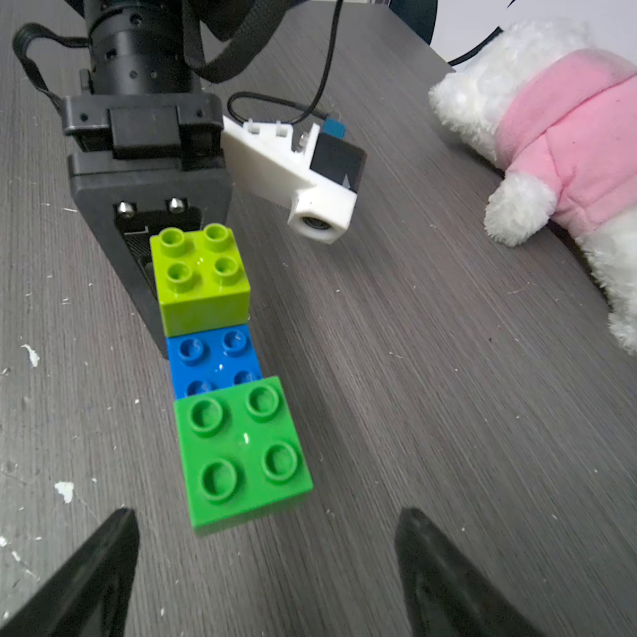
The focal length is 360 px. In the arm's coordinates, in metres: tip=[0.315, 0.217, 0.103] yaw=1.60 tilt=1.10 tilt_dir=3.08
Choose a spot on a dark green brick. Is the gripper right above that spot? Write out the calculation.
Dark green brick: pixel (242, 452)
Spot straight below the gripper: (280, 524)
Gap right in the image ~ -0.013 m
Gap up in the image ~ 0.014 m
Image right, in the arm's axes = (cos(yaw), sin(yaw)) = (cos(1.60), sin(1.60)) = (-0.029, 1.000)
Image up, in the arm's axes = (-sin(yaw), cos(yaw)) = (-1.000, -0.029)
Move = gap right * image right + gap up * image up = -0.013 * (-0.029, 1.000) + 0.014 * (-1.000, -0.029) = (-0.014, -0.013) m
Goal = tip + move = (0.315, 0.217) + (-0.014, -0.013) = (0.301, 0.204) m
Distance to move = sqrt((-0.014)**2 + (-0.013)**2) = 0.019 m
Lined up (within 0.02 m)? 0.019 < 0.02, so yes
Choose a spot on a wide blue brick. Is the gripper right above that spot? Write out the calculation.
Wide blue brick: pixel (215, 358)
Spot straight below the gripper: (280, 524)
Gap right in the image ~ -0.023 m
Gap up in the image ~ 0.051 m
Image right, in the arm's axes = (cos(yaw), sin(yaw)) = (cos(1.60), sin(1.60)) = (-0.029, 1.000)
Image up, in the arm's axes = (-sin(yaw), cos(yaw)) = (-1.000, -0.029)
Move = gap right * image right + gap up * image up = -0.023 * (-0.029, 1.000) + 0.051 * (-1.000, -0.029) = (-0.050, -0.024) m
Goal = tip + move = (0.315, 0.217) + (-0.050, -0.024) = (0.265, 0.193) m
Distance to move = sqrt((-0.050)**2 + (-0.024)**2) = 0.055 m
Lined up (within 0.02 m)? 0.055 >= 0.02, so no
